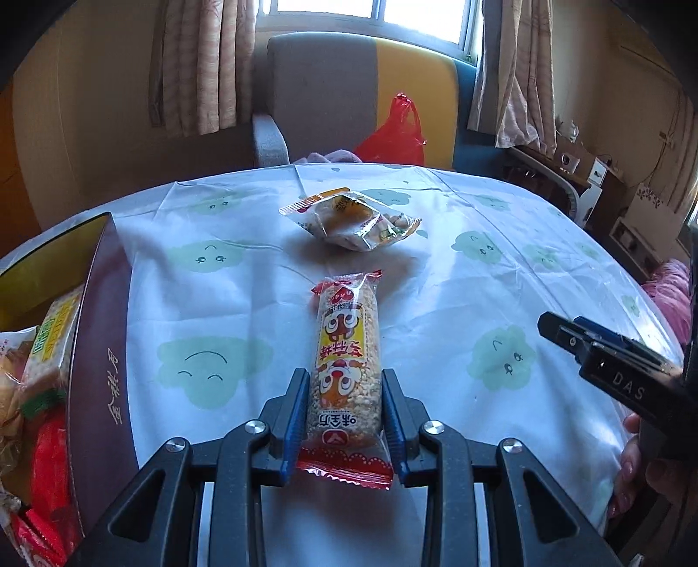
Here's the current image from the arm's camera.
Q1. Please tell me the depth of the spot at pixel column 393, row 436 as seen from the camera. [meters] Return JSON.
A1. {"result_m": 0.081}

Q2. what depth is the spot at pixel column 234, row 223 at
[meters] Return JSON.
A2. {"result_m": 0.217}

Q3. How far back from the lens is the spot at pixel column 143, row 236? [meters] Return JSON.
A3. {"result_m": 0.195}

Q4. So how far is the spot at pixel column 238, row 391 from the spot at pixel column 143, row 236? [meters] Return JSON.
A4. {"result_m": 0.189}

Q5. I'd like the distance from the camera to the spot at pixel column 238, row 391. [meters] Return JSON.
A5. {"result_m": 0.121}

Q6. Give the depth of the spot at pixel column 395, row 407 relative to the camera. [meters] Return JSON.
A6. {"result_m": 0.089}

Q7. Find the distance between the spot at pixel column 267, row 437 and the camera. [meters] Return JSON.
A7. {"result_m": 0.074}

